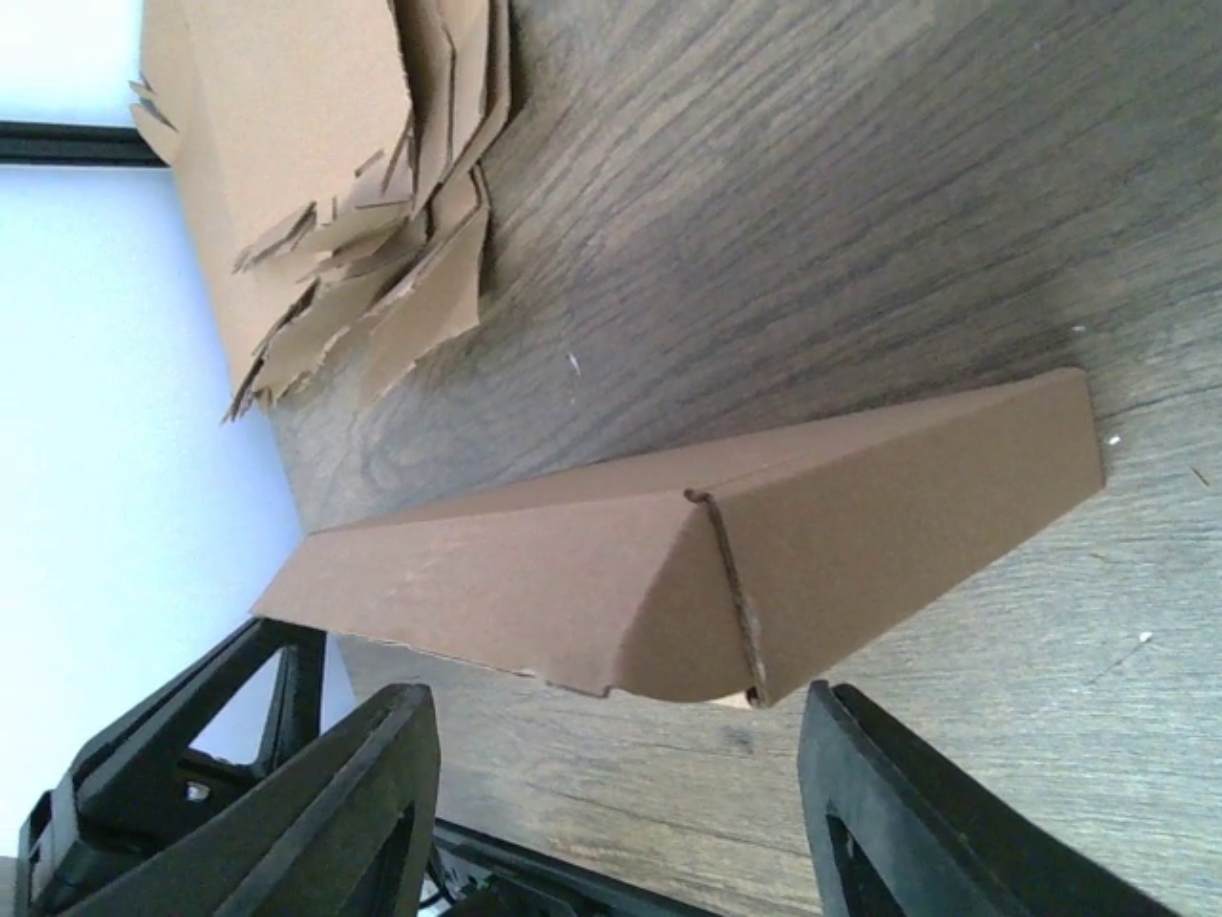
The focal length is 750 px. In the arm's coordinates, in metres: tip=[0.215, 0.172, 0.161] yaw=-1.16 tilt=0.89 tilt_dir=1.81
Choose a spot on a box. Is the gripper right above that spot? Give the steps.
Box: pixel (711, 572)
Spot straight below the gripper: (1083, 482)
Gap right in the image ≈ 0.000 m
Gap up in the image ≈ 0.017 m (measured parallel to the ground, though from here the point appears below the landing spot)
Image right, in the arm's axes = (cos(yaw), sin(yaw)) = (cos(-1.16), sin(-1.16)) = (0.399, -0.917)
Image up, in the arm's axes = (-sin(yaw), cos(yaw)) = (0.917, 0.399)
Move = gap right * image right + gap up * image up = 0.000 * (0.399, -0.917) + 0.017 * (0.917, 0.399) = (0.016, 0.007) m
Target = tip + move = (0.215, 0.172) + (0.016, 0.007) = (0.231, 0.179) m
Distance to move = sqrt(0.016^2 + 0.007^2) = 0.017 m
Lined up (within 0.02 m)? 0.017 < 0.02, so yes
